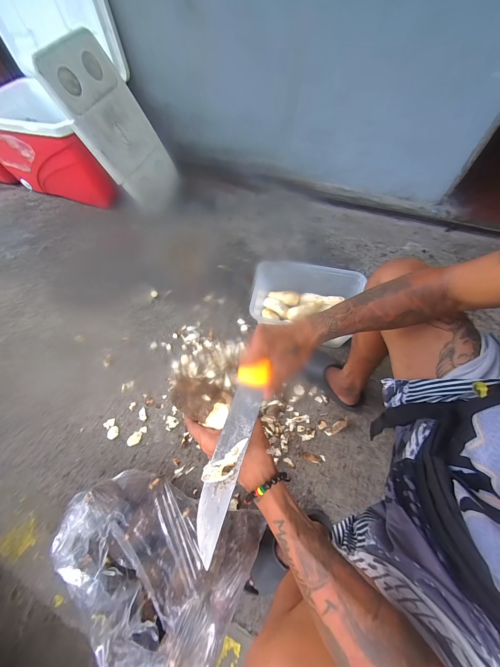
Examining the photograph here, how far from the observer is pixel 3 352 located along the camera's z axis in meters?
0.912

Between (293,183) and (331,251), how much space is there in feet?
1.805

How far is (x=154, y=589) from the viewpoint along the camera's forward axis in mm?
421

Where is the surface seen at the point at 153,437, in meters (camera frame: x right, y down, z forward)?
(-0.295, 0.320, 0.743)

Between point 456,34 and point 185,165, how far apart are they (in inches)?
59.00

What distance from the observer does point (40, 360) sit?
0.894m

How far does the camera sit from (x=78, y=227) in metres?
1.258

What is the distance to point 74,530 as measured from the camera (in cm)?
49.6

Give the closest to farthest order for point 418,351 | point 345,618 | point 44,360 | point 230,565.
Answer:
point 345,618
point 418,351
point 230,565
point 44,360

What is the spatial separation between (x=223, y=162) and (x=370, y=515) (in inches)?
67.42

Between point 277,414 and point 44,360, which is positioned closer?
point 277,414

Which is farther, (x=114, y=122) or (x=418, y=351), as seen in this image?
(x=114, y=122)

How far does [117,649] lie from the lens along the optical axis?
404 mm

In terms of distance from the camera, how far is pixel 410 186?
3.630 feet

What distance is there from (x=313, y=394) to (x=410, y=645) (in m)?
0.586

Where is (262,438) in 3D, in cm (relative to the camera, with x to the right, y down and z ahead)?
(1.5, 12.6, 29.1)

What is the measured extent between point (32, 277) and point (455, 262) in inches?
71.38

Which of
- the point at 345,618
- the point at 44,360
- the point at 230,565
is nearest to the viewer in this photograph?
the point at 345,618

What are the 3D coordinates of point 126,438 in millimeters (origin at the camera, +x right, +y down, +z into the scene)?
(-374, 320, 735)

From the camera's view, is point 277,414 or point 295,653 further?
point 277,414

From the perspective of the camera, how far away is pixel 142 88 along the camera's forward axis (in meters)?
1.211

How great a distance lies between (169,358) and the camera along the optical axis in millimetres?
884

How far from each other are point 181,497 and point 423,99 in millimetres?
1224
